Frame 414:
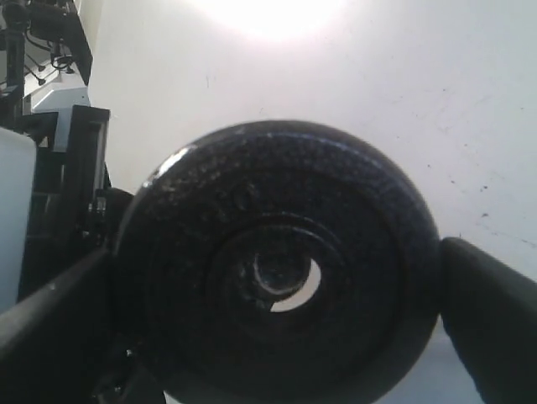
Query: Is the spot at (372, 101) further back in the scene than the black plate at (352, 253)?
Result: yes
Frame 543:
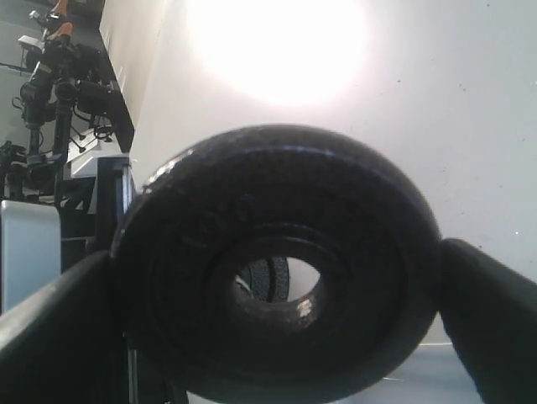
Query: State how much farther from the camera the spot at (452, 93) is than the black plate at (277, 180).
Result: 15.1 cm
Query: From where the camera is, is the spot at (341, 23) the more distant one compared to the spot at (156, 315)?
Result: yes
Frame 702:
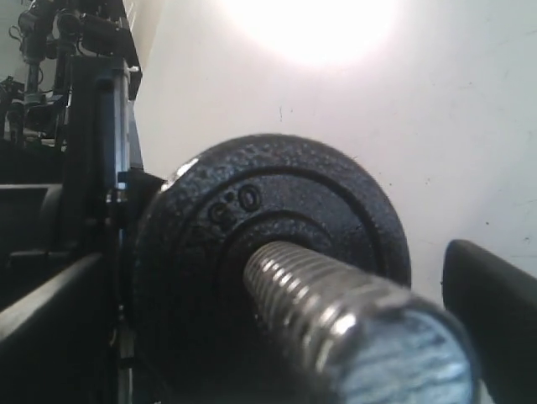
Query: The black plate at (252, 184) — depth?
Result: 9.9 cm
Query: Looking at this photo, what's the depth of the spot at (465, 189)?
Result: 19.3 cm
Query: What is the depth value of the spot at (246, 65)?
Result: 43.9 cm
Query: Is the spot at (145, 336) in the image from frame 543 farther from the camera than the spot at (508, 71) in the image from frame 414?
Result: no
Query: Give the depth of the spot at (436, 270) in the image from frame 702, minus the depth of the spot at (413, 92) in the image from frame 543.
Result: -7.2 cm
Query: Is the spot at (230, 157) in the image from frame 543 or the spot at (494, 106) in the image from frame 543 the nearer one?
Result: the spot at (230, 157) in the image from frame 543
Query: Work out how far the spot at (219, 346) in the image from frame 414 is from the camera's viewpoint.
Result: 10.1 cm
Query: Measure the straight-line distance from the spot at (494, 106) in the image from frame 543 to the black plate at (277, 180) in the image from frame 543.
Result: 17.6 cm
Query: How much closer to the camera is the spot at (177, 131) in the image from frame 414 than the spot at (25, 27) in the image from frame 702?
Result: 67.5 cm
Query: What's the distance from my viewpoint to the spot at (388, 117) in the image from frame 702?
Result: 24.3 cm
